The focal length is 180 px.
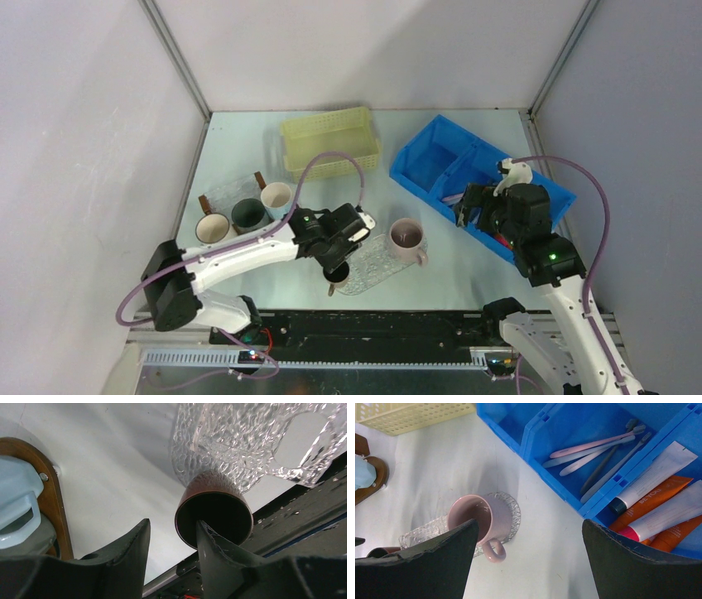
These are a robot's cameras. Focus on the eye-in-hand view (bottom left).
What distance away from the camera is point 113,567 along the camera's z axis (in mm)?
62

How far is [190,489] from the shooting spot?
16.3cm

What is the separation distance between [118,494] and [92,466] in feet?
0.172

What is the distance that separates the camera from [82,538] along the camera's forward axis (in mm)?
317

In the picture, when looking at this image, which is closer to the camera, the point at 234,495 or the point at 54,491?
the point at 234,495

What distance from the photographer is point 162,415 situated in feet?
0.656

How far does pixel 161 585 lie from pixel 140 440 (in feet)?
0.891

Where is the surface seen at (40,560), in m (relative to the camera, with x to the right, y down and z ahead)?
(-0.026, 0.012, 0.034)

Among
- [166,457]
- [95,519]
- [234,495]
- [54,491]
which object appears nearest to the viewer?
[234,495]

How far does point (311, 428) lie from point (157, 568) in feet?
0.997

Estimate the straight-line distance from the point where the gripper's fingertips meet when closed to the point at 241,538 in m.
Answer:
0.062

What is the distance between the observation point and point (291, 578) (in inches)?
1.32

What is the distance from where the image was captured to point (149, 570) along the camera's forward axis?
1.093ft

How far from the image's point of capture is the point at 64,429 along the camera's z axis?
8.82 inches

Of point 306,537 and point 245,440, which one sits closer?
point 245,440

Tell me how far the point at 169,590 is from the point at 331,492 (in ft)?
0.983

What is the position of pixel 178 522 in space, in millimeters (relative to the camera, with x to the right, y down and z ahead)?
(3, 19, 160)

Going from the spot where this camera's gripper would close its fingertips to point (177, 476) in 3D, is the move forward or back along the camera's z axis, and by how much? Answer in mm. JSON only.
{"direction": "forward", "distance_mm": 83}

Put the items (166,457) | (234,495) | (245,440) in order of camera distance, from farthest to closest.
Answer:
(166,457) → (245,440) → (234,495)

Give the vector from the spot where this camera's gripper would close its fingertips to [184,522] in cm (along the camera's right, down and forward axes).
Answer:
(1.1, 0.1, 2.4)

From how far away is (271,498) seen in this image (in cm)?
22.9

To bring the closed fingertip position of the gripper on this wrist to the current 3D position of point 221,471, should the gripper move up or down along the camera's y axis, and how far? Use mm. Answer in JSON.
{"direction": "up", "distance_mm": 56}

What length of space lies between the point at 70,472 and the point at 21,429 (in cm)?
7.9

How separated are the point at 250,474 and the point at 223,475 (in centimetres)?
4.1

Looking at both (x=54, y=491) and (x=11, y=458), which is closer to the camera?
(x=11, y=458)

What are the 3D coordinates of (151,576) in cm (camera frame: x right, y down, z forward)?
(-4.6, 14.6, 34.1)

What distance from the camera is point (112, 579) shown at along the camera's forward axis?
0.062 m
